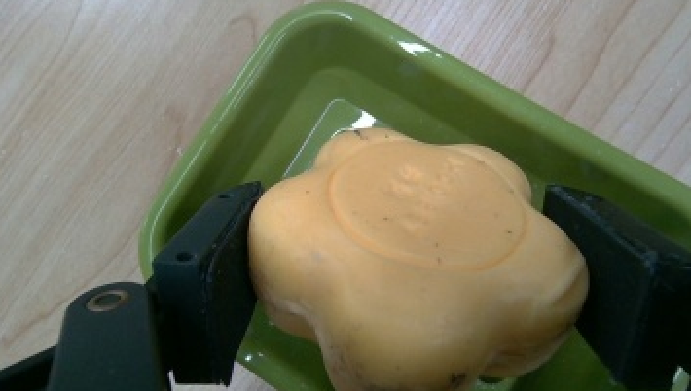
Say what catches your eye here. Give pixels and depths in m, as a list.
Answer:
- green dish (269, 98): 0.116 m
- orange flower-shaped soap (415, 265): 0.065 m

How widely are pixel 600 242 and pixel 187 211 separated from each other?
0.314ft

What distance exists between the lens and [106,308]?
63 millimetres

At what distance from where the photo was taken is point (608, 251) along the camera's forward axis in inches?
2.72

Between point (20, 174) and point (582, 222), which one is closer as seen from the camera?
point (582, 222)

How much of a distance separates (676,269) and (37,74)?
19.8 centimetres

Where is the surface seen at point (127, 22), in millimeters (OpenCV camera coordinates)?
(-80, -63, 158)

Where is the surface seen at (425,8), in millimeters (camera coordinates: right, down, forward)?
(28, -65, 147)

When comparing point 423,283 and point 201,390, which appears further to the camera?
point 201,390

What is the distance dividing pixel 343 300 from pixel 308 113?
7.6 centimetres

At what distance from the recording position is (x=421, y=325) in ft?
0.200

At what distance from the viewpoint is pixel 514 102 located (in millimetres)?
104

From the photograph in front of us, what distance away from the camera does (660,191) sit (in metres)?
0.098

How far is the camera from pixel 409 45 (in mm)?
107

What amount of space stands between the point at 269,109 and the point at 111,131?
0.231 feet

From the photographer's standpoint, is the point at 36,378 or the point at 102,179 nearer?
the point at 36,378

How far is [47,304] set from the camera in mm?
146

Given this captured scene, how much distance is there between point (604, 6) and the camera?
0.140 metres
